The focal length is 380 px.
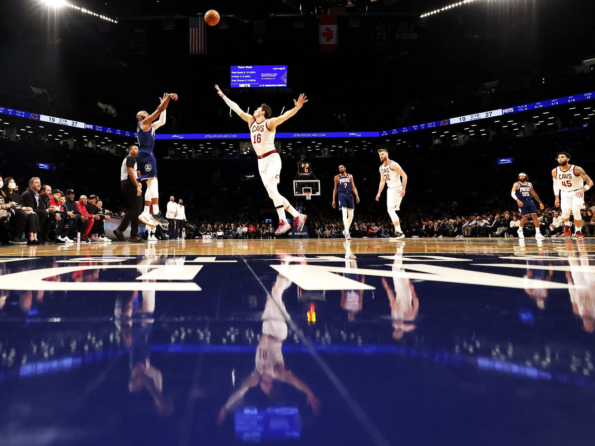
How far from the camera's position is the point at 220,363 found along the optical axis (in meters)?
0.52

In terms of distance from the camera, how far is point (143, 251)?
397cm

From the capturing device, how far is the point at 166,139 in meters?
26.3

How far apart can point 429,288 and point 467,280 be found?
27 centimetres

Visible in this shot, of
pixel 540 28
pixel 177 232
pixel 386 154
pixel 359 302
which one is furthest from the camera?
pixel 540 28

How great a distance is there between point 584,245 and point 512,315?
5.46 meters

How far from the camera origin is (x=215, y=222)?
2342 cm

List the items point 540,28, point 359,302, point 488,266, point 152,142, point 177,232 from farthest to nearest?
point 540,28, point 177,232, point 152,142, point 488,266, point 359,302

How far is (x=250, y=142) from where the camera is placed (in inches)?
1105

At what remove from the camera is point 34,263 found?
2408mm

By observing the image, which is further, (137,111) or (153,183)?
(137,111)

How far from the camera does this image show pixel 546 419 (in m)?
0.34

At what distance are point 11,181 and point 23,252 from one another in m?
4.03

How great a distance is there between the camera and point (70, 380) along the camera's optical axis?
45 cm

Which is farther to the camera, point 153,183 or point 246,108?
point 246,108

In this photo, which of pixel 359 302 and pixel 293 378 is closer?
pixel 293 378

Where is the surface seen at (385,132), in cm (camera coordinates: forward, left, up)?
(2593, -604, 619)

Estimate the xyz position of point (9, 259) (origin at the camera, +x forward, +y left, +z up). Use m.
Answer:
(2.83, 2.13, -0.27)

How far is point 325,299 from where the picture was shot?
1.06 metres

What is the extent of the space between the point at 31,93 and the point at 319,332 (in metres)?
26.6

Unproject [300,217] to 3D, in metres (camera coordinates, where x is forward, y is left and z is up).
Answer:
(6.46, -0.05, 0.10)

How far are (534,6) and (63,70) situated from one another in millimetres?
26177

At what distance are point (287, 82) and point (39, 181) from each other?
2058 centimetres
